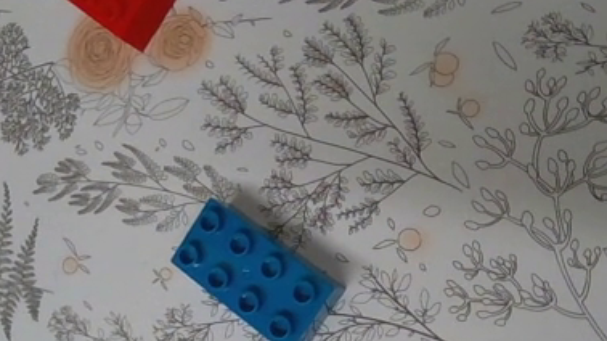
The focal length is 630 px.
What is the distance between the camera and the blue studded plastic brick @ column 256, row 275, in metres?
Approx. 0.245 m

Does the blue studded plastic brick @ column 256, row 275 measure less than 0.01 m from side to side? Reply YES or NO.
NO

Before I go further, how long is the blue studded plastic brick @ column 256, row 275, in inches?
Approx. 2.6 in

